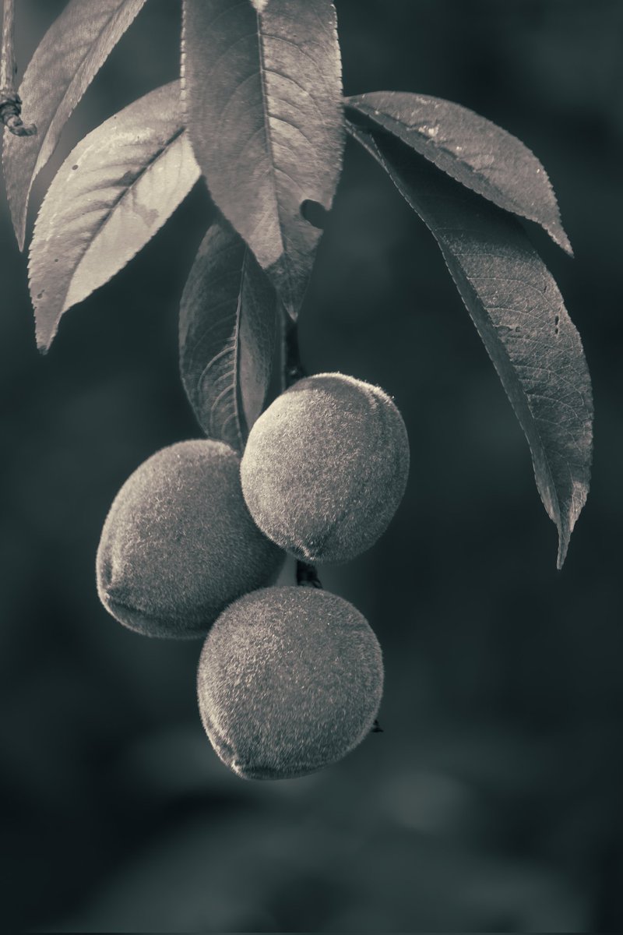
Query: dist the leaf at pixel column 509, row 326 to the unripe peach at pixel column 289, row 682? Measure in centimeters. Leave out the unit.
Result: 8.3
Query: Need depth of the leaf at pixel column 509, row 326 from the camera. Measure in centimeters. Leave out the unit.
Result: 31.4
Query: Next, the distance between the spot at pixel column 544, row 308 and the spot at pixel column 184, row 572. Measure in centimeters. Leave out the unit.
Result: 9.2
Query: I'd like the distance from the camera to the unripe peach at pixel column 289, row 682. Measure in centimeters. Leave out the unit.
Result: 31.1
Query: Now determine: the spot at pixel column 184, row 572 or the spot at pixel column 322, row 188, which is farther from the camera?
Result: spot at pixel column 184, row 572
Query: Compute the norm of the vector from the spot at pixel column 322, row 188 to the spot at pixel column 109, row 238. Measure in centimeters. Leave out the unit.
Result: 6.1
